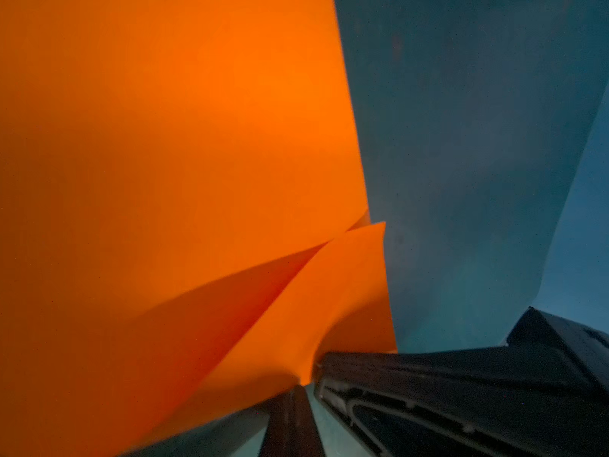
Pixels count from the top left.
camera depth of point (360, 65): 0.08 m
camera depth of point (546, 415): 0.07 m
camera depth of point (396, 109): 0.09 m
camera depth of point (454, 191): 0.14 m
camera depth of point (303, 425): 0.07 m
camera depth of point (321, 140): 0.07 m
